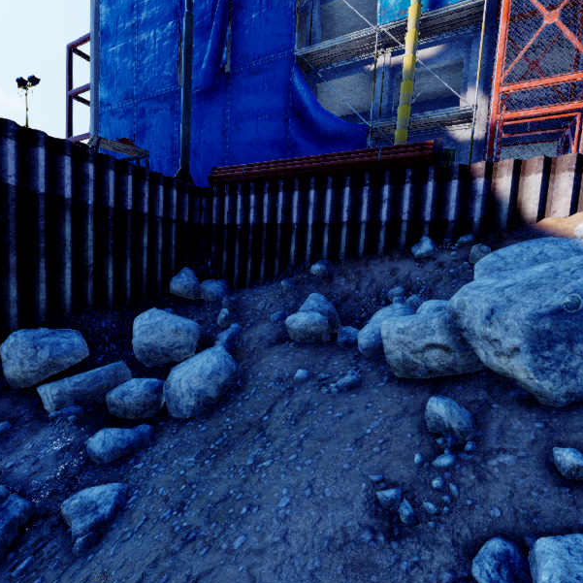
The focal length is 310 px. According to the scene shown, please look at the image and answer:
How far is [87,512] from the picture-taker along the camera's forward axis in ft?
11.0

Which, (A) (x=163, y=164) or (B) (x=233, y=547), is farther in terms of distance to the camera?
(A) (x=163, y=164)

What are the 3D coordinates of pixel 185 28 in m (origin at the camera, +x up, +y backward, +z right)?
(8.77, -10.39, -3.53)

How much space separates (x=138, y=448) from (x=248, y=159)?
15.5 meters

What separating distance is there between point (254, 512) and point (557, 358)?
2.71 meters

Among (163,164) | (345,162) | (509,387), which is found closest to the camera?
(509,387)

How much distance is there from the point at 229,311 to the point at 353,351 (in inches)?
164

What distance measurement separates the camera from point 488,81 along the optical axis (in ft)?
43.6

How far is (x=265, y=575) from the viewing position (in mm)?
2097

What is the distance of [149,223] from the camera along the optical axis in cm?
900

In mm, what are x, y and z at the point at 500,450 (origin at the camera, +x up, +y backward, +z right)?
(-1158, -2262, 1515)

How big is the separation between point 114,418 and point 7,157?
213 inches

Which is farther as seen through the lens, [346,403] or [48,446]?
[48,446]

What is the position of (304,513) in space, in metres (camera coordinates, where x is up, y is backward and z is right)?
(-1.72, -2.39, 0.10)

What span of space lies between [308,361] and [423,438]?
8.22ft

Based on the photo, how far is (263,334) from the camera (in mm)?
6440

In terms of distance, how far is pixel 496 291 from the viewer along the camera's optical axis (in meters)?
2.84

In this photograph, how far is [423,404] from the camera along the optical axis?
3065 mm

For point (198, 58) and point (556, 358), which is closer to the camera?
point (556, 358)

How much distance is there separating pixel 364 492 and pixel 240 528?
1054mm

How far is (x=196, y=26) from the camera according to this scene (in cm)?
1773

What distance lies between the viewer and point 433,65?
14305mm

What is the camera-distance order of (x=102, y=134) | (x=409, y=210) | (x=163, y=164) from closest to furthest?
(x=409, y=210), (x=163, y=164), (x=102, y=134)
